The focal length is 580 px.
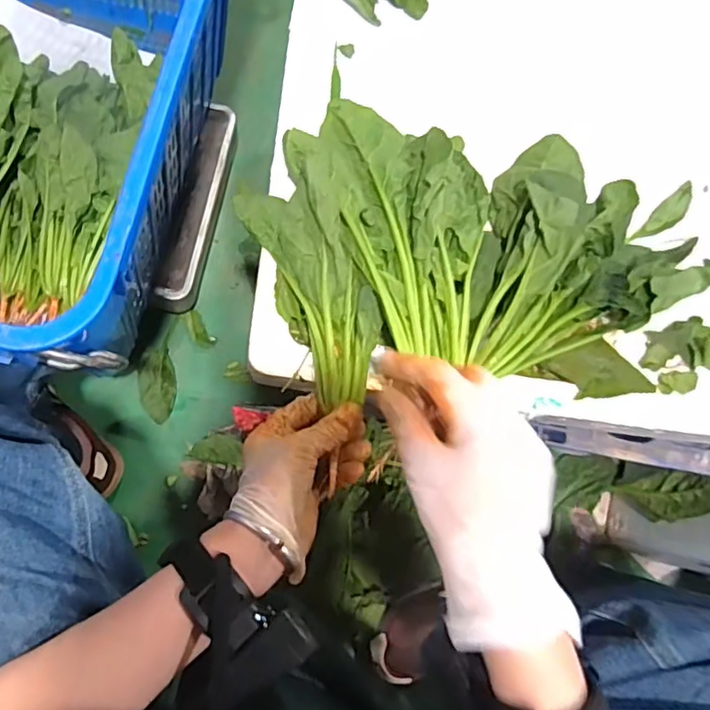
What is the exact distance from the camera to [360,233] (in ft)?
1.533

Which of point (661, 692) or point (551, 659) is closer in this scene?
point (551, 659)

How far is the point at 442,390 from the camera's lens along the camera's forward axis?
0.343 m

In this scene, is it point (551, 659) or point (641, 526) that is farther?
point (641, 526)

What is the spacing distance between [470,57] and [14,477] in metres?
0.562

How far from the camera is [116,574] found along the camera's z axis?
0.413 m

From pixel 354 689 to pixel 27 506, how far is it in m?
0.277

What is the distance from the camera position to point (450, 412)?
336mm

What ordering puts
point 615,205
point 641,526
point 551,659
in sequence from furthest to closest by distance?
point 641,526 > point 615,205 > point 551,659

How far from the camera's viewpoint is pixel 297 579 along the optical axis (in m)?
0.377

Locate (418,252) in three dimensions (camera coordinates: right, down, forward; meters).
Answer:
(0.042, -0.081, 0.472)

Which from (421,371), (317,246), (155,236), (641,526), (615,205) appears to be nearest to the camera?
(421,371)

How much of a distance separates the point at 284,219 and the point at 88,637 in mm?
318

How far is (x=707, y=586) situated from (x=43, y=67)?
3.477ft

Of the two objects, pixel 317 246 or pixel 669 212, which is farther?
pixel 669 212

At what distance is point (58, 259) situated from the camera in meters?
0.567

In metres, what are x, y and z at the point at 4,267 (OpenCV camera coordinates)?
(-0.425, -0.106, 0.621)

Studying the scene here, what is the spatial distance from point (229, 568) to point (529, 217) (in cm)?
35.7

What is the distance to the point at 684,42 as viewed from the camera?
626 mm

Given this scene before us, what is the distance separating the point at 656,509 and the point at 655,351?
0.300 meters

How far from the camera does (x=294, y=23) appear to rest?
529mm

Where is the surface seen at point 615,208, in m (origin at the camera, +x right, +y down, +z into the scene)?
(0.202, -0.122, 0.531)

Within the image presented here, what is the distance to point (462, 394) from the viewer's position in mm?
342
